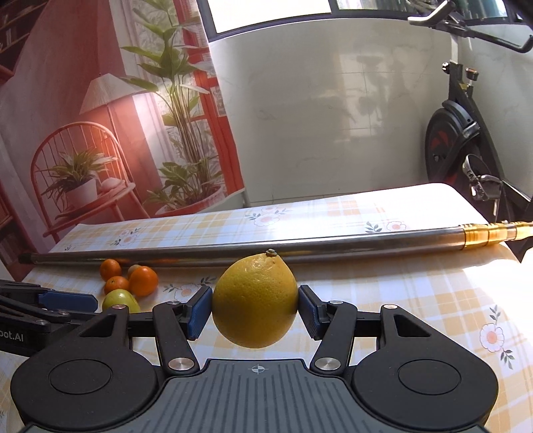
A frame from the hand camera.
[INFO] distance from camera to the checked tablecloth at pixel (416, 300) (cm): 19.0
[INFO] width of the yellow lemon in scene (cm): 4.9
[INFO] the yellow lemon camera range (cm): 12.0
